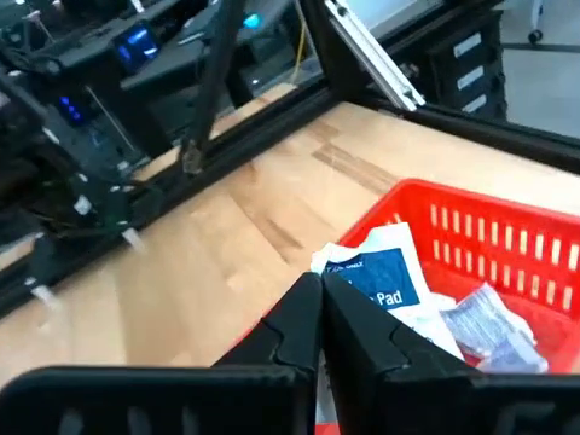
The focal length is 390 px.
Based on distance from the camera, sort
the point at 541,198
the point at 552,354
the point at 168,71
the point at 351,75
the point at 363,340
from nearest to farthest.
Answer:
the point at 363,340
the point at 552,354
the point at 541,198
the point at 351,75
the point at 168,71

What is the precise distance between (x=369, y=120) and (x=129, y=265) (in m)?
0.294

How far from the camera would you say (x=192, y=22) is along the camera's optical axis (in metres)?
0.906

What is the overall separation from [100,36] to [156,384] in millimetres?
1012

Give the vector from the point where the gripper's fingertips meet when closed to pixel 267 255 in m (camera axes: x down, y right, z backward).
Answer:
(0.011, -0.027, -0.212)

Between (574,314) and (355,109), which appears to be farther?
(355,109)

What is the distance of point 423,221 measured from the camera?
9.19 inches

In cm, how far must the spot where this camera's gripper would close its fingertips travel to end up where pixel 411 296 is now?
2.8

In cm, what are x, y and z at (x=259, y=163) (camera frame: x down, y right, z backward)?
(-6.1, -3.5, -44.7)

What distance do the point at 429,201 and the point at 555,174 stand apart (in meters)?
0.117

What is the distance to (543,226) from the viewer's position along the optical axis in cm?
17.9

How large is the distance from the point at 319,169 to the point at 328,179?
2.3 centimetres

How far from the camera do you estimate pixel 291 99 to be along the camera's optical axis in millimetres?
504

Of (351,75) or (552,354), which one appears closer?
(552,354)

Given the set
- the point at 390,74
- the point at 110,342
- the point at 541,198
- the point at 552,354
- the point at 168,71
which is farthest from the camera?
the point at 168,71

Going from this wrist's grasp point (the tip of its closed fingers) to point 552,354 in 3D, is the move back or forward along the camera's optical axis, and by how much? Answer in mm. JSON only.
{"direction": "forward", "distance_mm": 74}

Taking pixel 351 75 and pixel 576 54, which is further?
pixel 576 54

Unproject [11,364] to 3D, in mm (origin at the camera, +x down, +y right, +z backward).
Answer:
(131, -249, -342)

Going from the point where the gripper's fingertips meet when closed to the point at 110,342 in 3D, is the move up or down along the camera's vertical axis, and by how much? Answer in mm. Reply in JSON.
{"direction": "down", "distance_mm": 82}

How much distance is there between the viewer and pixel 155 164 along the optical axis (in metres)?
0.557

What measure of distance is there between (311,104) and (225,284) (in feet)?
0.859

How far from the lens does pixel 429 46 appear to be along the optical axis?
503 millimetres

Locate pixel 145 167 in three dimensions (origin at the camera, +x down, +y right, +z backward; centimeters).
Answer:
(-7.3, -21.1, -56.9)

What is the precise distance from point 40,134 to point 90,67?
2.121 ft

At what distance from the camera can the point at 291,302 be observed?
83 mm

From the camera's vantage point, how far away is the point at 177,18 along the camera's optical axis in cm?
94.7

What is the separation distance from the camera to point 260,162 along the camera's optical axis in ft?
1.471
